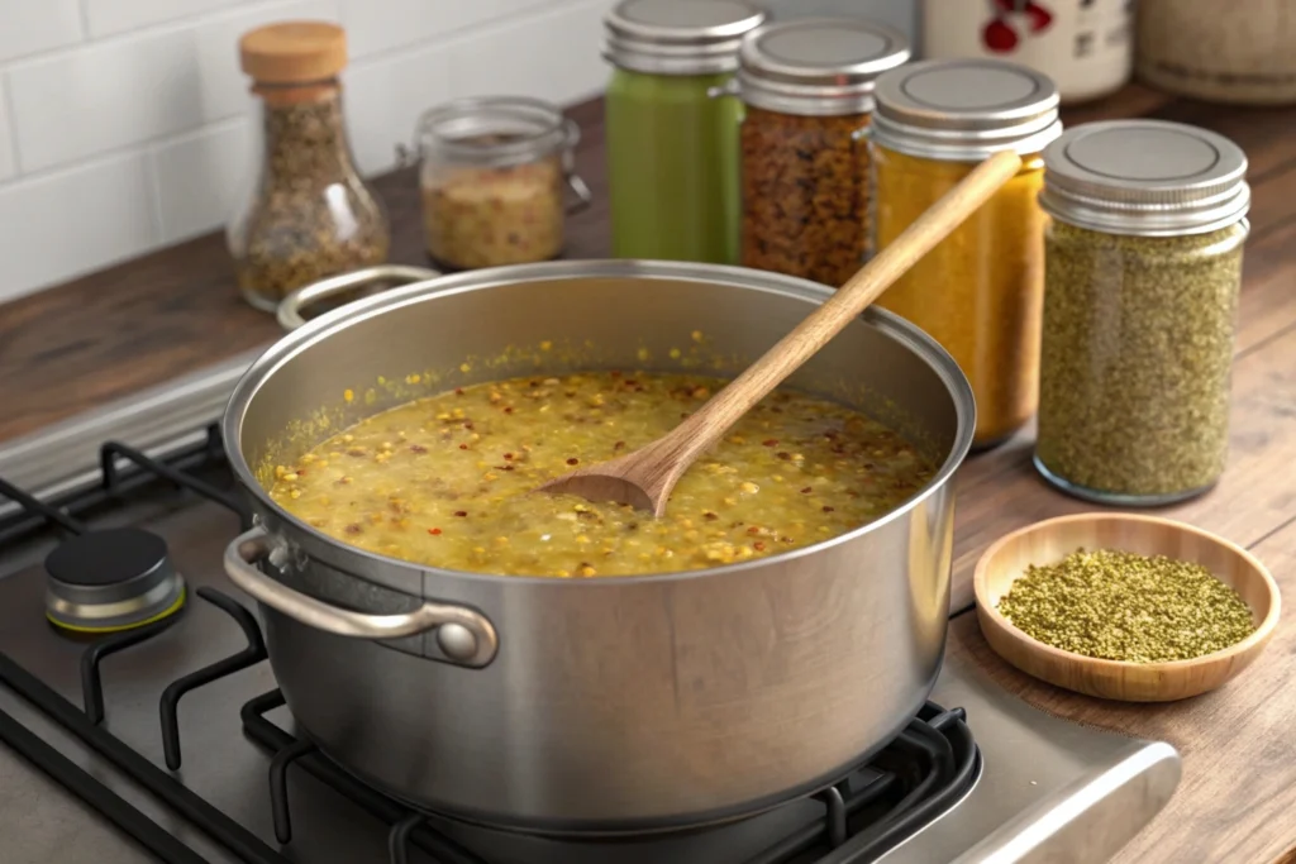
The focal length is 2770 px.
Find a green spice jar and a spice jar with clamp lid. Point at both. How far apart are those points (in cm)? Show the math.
Green spice jar: at (1139, 310), depth ~ 107.6 cm
Spice jar with clamp lid: at (989, 242), depth ~ 112.2 cm
Gap across the image ~ 6.0 cm
Depth gap = 112.2 - 107.6 = 4.6 cm
Distance = sqrt(gap across the image**2 + depth gap**2) = sqrt(6.0**2 + 4.6**2) = 7.6 cm
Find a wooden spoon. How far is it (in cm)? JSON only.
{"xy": [786, 358], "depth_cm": 100.7}
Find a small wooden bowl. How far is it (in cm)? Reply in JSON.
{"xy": [1137, 542], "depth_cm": 107.7}
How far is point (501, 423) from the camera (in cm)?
109.0
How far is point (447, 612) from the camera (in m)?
0.851
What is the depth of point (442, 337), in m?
1.092
